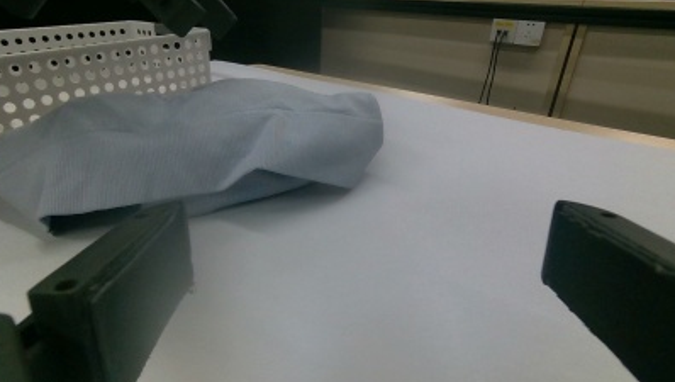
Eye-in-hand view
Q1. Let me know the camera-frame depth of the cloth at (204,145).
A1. 9.5 inches

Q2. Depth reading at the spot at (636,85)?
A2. 46.7 inches

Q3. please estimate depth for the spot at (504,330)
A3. 6.9 inches

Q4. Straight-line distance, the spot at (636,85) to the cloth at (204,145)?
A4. 57.0 inches

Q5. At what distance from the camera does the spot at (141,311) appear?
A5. 2.7 inches

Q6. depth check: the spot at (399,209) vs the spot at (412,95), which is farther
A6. The spot at (412,95)

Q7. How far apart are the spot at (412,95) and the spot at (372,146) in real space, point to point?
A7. 12.5 inches

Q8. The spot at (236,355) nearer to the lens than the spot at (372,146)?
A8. Yes

